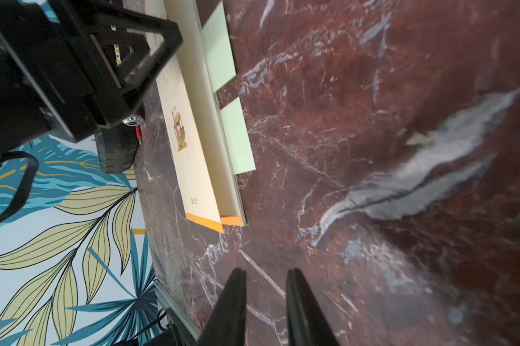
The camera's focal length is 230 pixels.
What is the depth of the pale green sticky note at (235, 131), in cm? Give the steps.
Actual span ≈ 5.1 cm
Endpoints: (229, 104), (245, 172)
Apparent span = √((245 − 229)² + (172 − 104)²) = 70 px
Distance from the camera = focal length × actual span / apparent span = 230 × 5.1 / 70 = 16.8 cm
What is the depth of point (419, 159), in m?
0.08
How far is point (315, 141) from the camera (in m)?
0.12
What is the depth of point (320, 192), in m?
0.12
